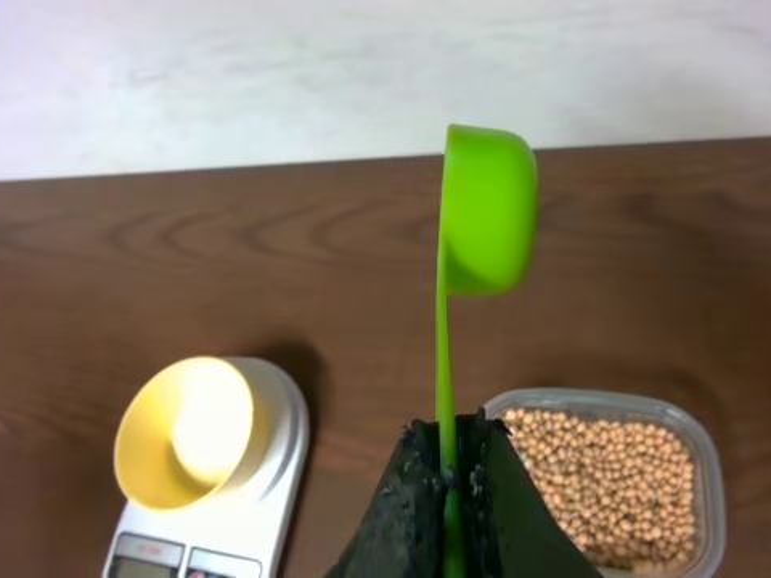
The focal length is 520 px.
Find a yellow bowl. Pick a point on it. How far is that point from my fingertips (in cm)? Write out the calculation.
Where the fingertips would meet: at (435, 477), depth ≈ 9.5 cm
Yellow bowl: at (190, 447), depth ≈ 44.0 cm
Forward = object depth - fingertip depth = 44.0 - 9.5 = 34.5 cm
Right of the fingertips ≈ -20.9 cm
Down from the fingertips ≈ 10.2 cm
Total distance = √(forward² + right² + down²) = √(34.5² + (-20.9)² + 10.2²) = 41.6 cm
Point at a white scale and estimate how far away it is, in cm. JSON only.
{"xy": [214, 540], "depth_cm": 41.9}
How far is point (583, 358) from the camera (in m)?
0.446
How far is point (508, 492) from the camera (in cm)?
7.0
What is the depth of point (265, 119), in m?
0.582
